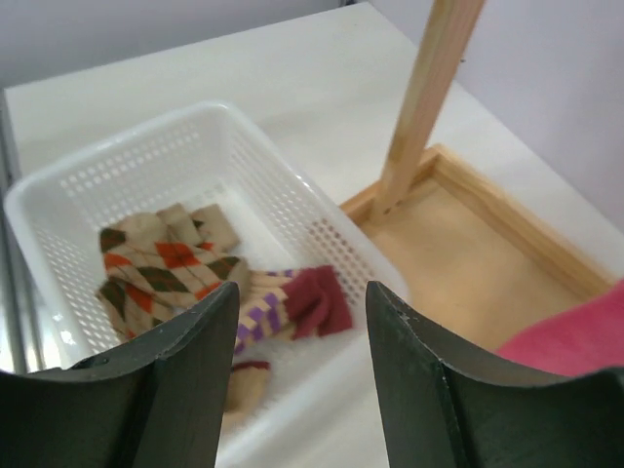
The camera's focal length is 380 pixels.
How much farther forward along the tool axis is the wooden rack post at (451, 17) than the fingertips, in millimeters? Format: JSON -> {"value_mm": 215}
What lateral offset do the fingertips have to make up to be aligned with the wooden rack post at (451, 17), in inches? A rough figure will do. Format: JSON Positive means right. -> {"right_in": 4}
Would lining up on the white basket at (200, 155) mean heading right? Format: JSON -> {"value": false}
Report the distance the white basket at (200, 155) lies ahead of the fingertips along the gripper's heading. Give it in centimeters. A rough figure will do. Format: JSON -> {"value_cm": 32}
